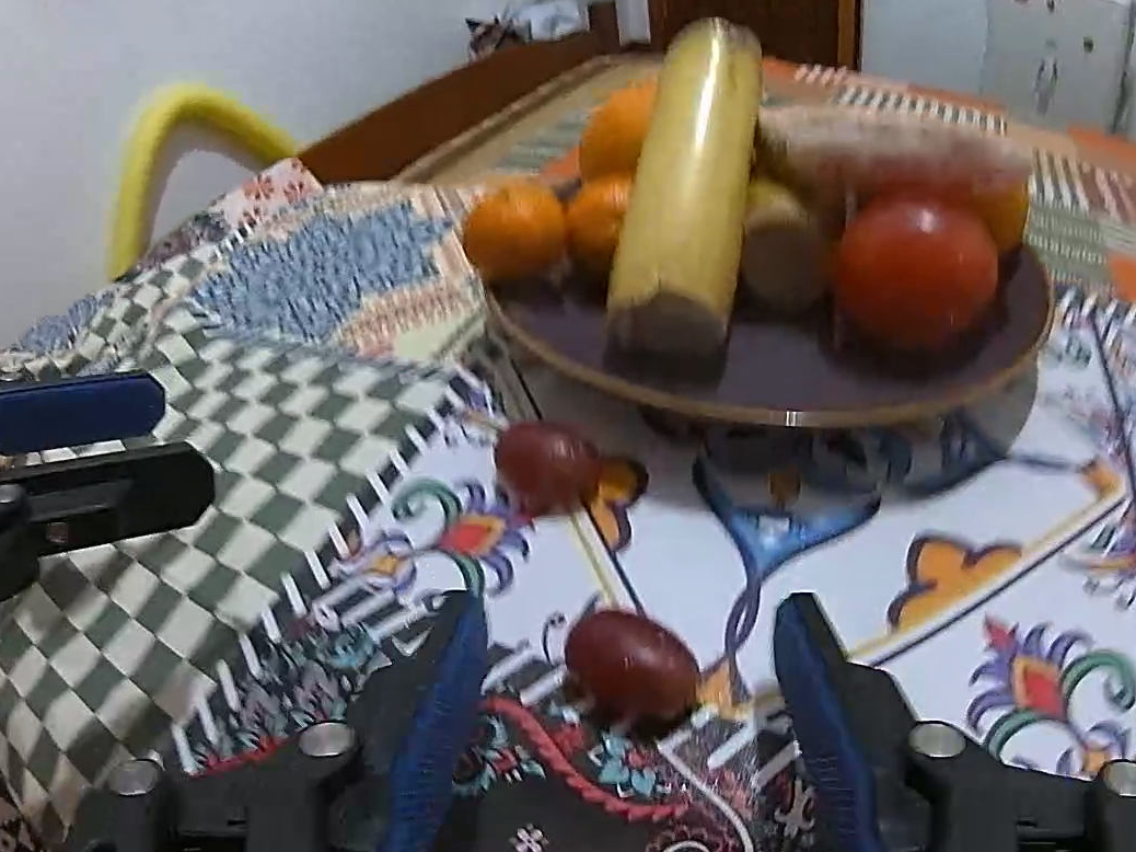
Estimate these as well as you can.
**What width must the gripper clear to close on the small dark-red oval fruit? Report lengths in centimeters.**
2.6

